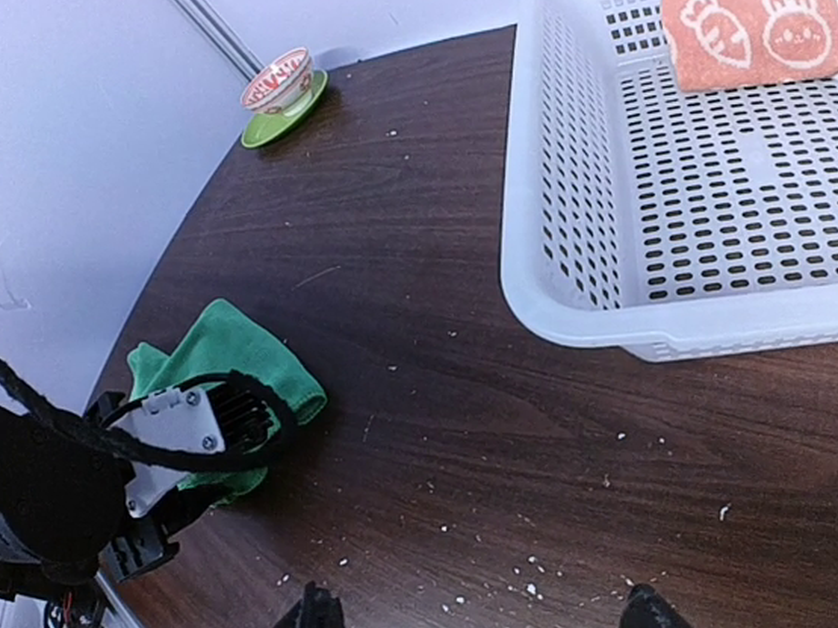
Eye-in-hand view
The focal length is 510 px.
Operator: To keep a napkin apart from the white plastic basket at (x=682, y=226), which side of the photo, left or right, should it be placed on?
A: right
B: left
Robot: B
Operator: With pixel columns counted from the left edge, is the white plastic basket at (x=682, y=226)'s column minus the centre column negative or positive?
A: negative
B: positive
Robot: B
Operator: If the robot grabbed at the view's centre and missed the green towel at (x=226, y=342), which way should the next attempt move, right or left?
A: left
B: right
Robot: A
